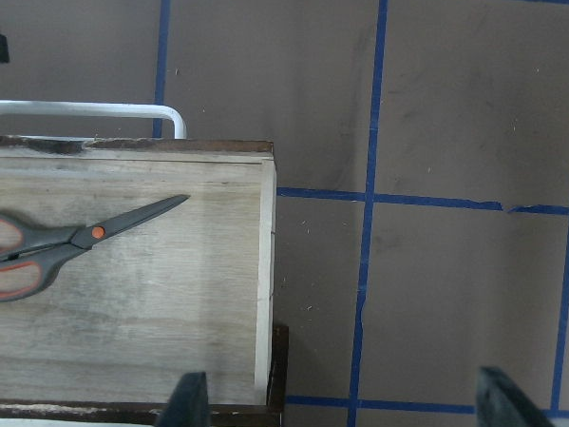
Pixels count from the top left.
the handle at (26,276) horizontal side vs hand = Left.
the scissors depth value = 37.1 cm.
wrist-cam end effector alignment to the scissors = 23.1 cm to the left / 1.2 cm up.
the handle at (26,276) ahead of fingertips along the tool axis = 21.4 cm.
